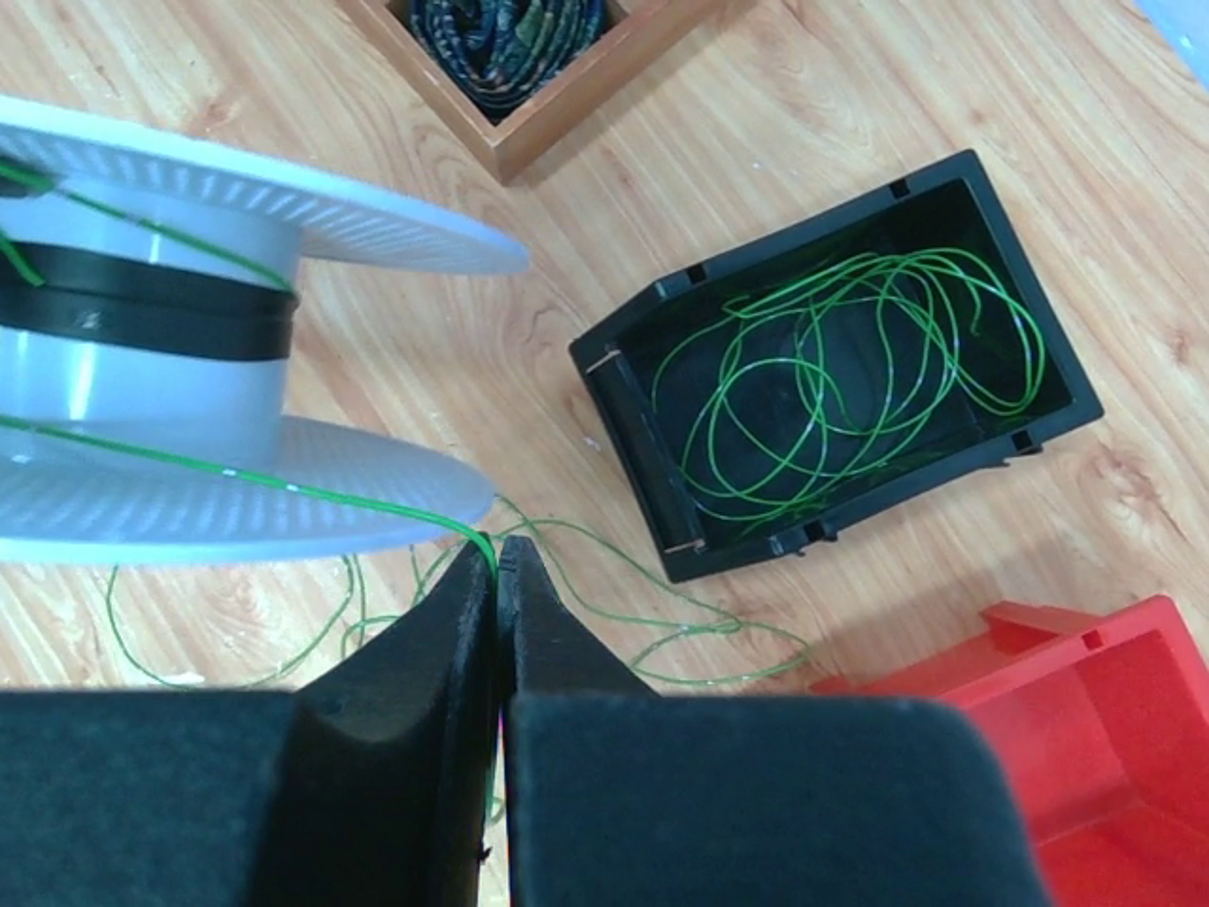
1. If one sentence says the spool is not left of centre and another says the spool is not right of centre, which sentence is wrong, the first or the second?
the first
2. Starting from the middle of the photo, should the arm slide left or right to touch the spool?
left
